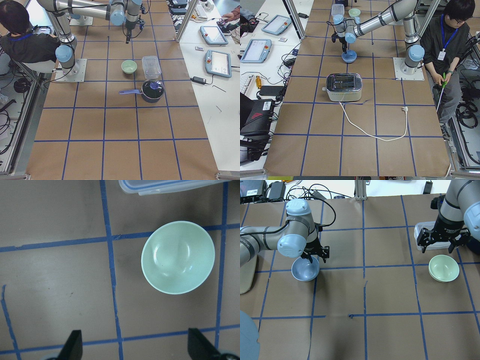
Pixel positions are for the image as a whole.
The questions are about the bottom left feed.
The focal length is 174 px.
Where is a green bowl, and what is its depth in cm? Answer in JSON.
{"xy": [178, 257], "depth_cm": 36.8}
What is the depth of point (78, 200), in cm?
33.6
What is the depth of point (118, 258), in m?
0.369
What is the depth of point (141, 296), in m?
0.394
